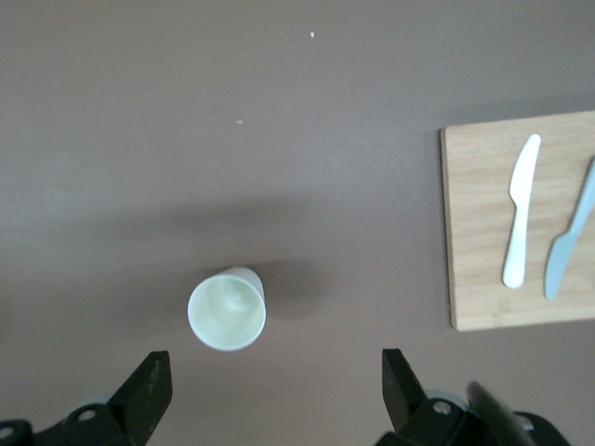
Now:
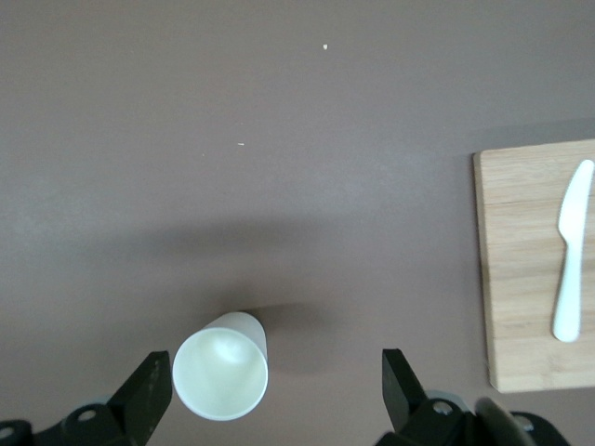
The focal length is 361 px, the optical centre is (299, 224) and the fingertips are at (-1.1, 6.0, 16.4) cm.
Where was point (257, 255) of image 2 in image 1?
[255, 219]
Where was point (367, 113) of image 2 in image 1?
[349, 94]
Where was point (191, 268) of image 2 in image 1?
[198, 230]
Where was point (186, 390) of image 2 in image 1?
[199, 325]
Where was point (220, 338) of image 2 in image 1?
[225, 287]
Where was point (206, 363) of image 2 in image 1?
[214, 306]
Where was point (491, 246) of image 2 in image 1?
[453, 209]
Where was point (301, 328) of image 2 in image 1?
[294, 279]
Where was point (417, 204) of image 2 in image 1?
[392, 174]
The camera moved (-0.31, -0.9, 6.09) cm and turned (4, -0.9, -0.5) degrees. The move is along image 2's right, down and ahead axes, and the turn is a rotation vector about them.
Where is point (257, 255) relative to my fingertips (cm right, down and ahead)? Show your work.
Match in image 1: (255, 219)
Lens distortion: small, but the parallax is too slight for a reliable depth
Depth by eye ≈ 36.2 cm
Right of the camera = (x − centre x) × depth ÷ focal length = (257 − 299) × 36.2 ÷ 361 = -4.2 cm
Down from the camera = (y − centre y) × depth ÷ focal length = (255 − 224) × 36.2 ÷ 361 = 3.1 cm
Offset = (right, down, depth) − fingertips = (-4.2, 3.1, 36.2) − (-1.1, 6.0, 16.4) = (-3.1, -2.9, 19.8) cm
Between the fingers? no
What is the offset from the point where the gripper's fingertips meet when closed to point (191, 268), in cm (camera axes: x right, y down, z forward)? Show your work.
Match in image 1: (198, 230)
Lens distortion: small, but the parallax is too slight for a reliable depth
Depth by eye ≈ 36.4 cm
Right of the camera = (x − centre x) × depth ÷ focal length = (191 − 299) × 36.4 ÷ 361 = -10.9 cm
Down from the camera = (y − centre y) × depth ÷ focal length = (268 − 224) × 36.4 ÷ 361 = 4.4 cm
Offset = (right, down, depth) − fingertips = (-10.9, 4.4, 36.4) − (-1.1, 6.0, 16.4) = (-9.8, -1.6, 20.0) cm
Between the fingers? no
